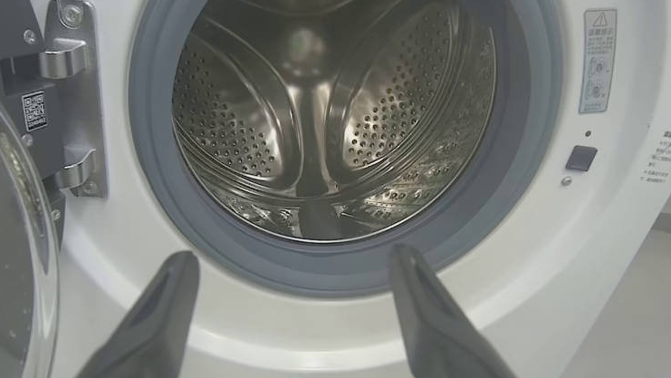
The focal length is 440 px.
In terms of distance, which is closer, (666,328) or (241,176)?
(241,176)

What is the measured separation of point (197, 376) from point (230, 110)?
396 mm

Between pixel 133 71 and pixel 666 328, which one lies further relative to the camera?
pixel 666 328

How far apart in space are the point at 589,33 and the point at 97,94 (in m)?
0.359

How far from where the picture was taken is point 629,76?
368 mm

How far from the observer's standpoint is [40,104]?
0.250 meters

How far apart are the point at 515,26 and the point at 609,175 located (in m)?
0.164

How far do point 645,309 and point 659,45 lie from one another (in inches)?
37.31

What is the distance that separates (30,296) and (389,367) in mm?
359

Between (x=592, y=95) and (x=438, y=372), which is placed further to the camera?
(x=592, y=95)

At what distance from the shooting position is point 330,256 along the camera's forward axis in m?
0.429

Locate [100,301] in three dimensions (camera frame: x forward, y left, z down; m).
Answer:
(0.353, 0.193, 0.093)

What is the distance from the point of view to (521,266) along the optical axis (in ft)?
1.454

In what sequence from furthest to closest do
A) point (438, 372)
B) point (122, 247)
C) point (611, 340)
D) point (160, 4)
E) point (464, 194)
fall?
point (611, 340)
point (464, 194)
point (122, 247)
point (160, 4)
point (438, 372)

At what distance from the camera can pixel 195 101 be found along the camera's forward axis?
658 mm

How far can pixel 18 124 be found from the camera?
0.234 meters

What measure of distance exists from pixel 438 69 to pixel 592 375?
630mm

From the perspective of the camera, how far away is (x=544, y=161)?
0.398 m

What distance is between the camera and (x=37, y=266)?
0.542ft

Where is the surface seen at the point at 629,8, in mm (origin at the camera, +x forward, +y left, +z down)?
(344, -216, -132)

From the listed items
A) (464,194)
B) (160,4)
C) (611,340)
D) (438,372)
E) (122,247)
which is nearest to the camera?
(438,372)

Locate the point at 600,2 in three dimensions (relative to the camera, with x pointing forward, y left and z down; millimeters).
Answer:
(340, -192, -135)

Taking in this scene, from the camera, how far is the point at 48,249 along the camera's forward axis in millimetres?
166
